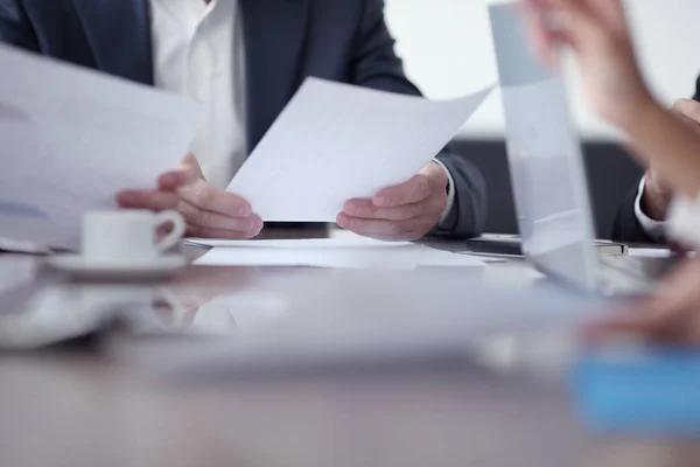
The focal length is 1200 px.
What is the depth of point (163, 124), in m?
1.135
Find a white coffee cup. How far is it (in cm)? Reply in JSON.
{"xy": [128, 235], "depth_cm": 104.1}
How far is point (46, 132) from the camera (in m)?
1.103
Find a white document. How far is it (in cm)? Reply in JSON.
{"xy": [330, 255], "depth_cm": 120.7}
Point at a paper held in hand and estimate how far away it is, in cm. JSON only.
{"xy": [344, 148], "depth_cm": 119.5}
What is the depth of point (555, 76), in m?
0.919
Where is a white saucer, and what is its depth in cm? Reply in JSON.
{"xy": [118, 267], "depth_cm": 99.2}
